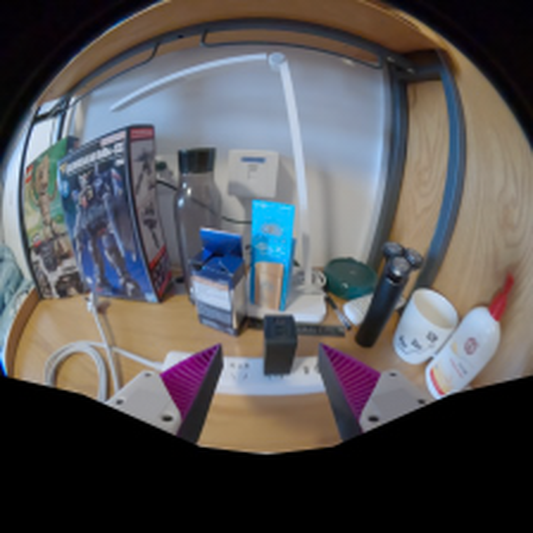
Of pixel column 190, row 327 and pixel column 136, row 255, pixel column 136, row 255 is higher.
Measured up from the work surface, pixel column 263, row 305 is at 1.1 in.
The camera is 9.7 in above the work surface.
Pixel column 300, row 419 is 0.0 in above the work surface.
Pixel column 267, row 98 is 14.4 in above the work surface.
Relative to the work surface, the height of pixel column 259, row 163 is 8.9 in.
